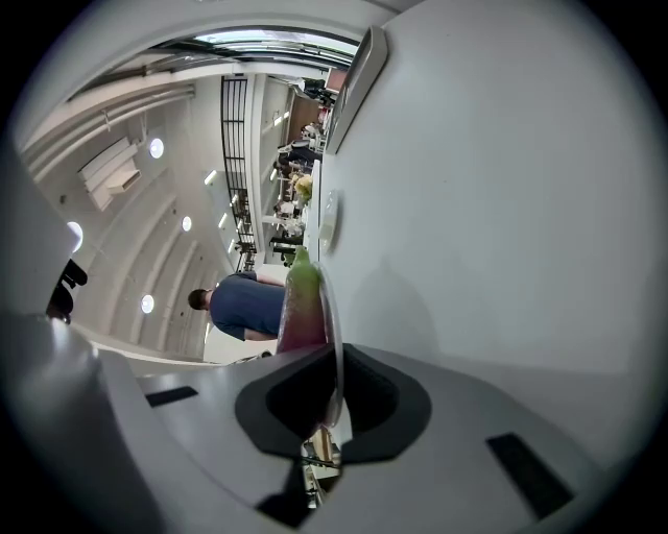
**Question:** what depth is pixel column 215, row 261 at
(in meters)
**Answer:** That's 5.644 meters.

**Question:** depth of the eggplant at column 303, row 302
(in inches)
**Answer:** I'd estimate 4.4 inches.

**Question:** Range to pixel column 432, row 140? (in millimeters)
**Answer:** That's 90 millimeters.

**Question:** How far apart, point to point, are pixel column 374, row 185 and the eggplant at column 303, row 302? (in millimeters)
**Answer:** Around 165 millimeters.

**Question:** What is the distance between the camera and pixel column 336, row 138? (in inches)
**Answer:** Roughly 13.4 inches.

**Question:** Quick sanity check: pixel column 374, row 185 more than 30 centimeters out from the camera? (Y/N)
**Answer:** N

